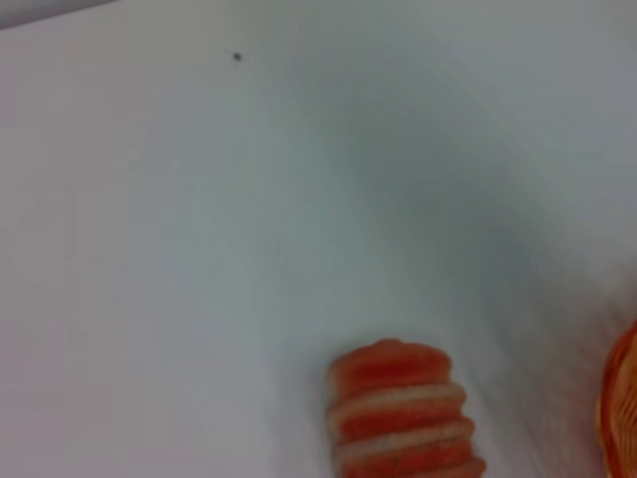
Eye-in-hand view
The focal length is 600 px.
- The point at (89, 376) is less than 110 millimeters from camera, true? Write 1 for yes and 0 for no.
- 0
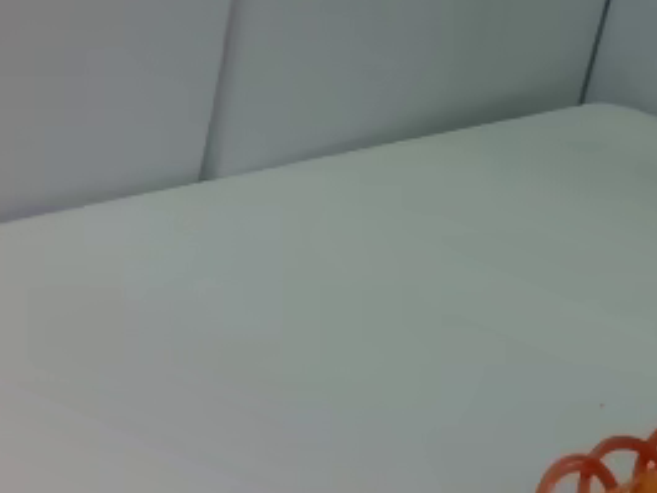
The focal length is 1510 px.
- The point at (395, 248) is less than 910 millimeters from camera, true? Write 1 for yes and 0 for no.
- 1
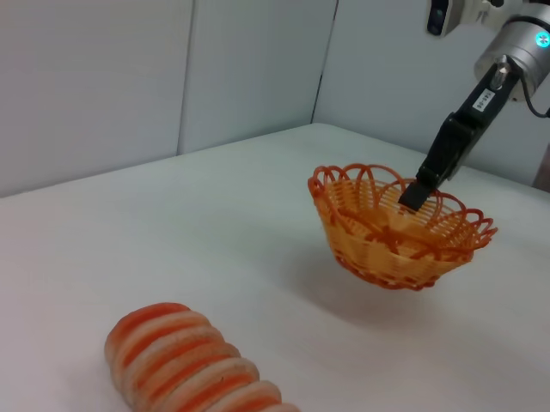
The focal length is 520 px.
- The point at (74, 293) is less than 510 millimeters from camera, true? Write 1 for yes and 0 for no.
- 1
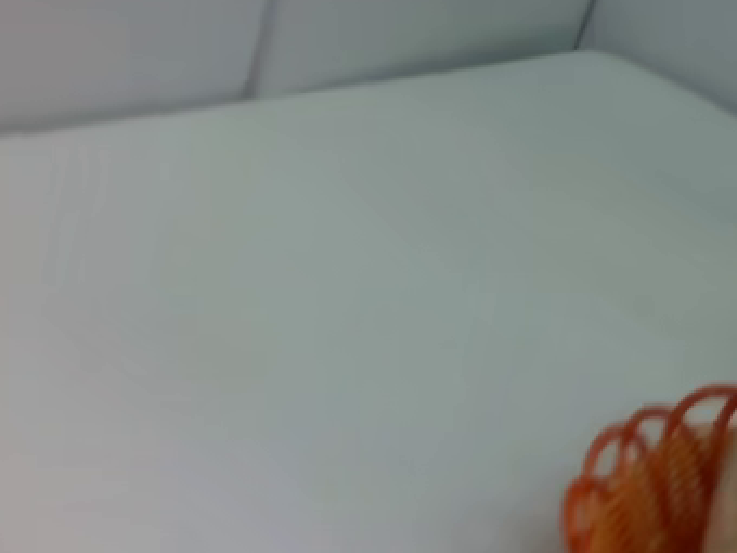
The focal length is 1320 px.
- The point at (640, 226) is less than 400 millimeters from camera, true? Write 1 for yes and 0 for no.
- 0
